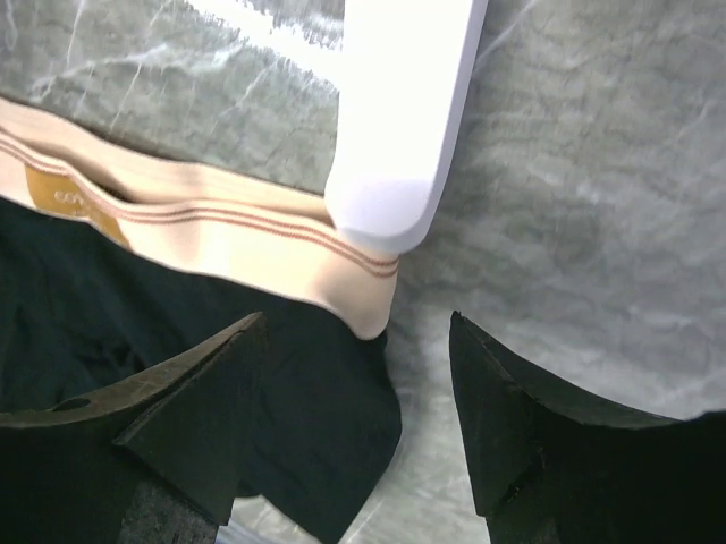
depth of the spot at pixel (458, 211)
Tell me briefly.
The range from the camera to the spot at pixel (458, 211) is 14.0 centimetres.
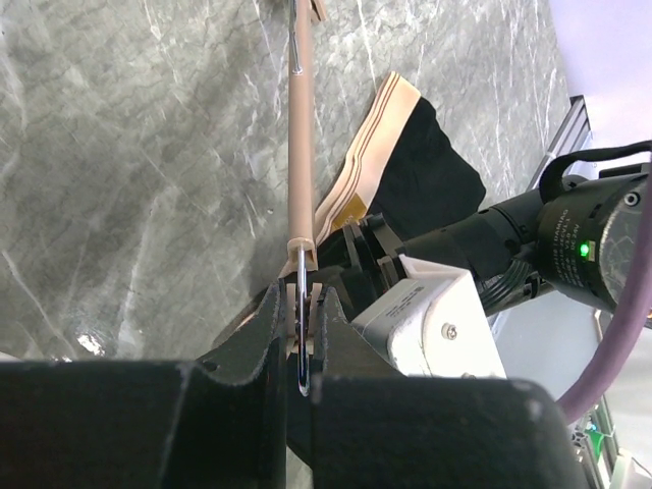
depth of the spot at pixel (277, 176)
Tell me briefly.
The range from the camera to the spot at pixel (277, 176) is 28.9 centimetres.
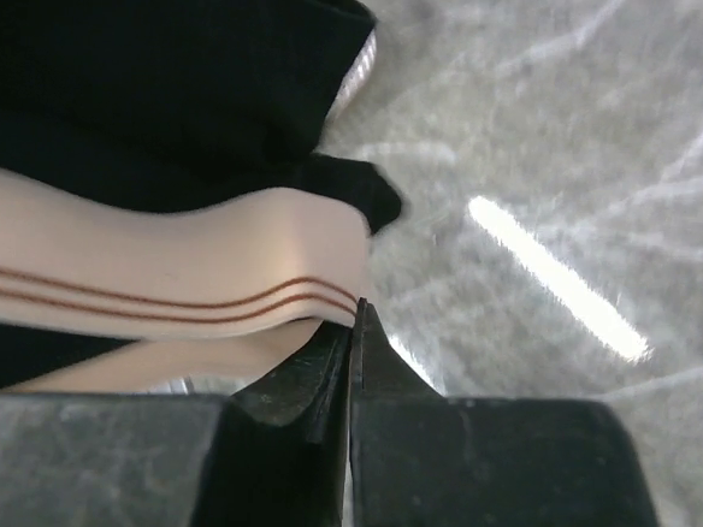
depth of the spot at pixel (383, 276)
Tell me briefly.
The range from the camera to the spot at pixel (383, 276) is 36.8 centimetres.
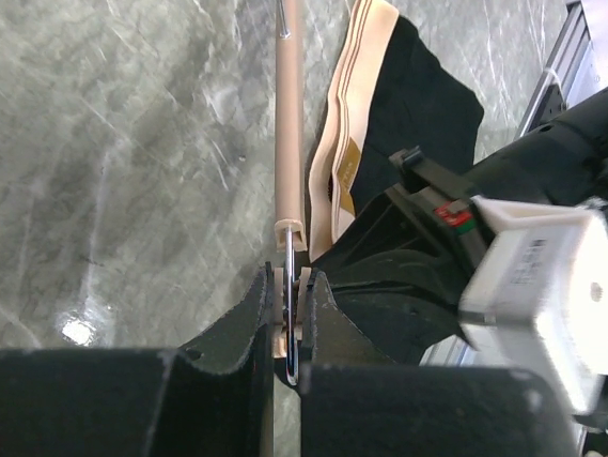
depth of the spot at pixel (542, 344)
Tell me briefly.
The range from the camera to the spot at pixel (542, 344) is 10.3 centimetres.
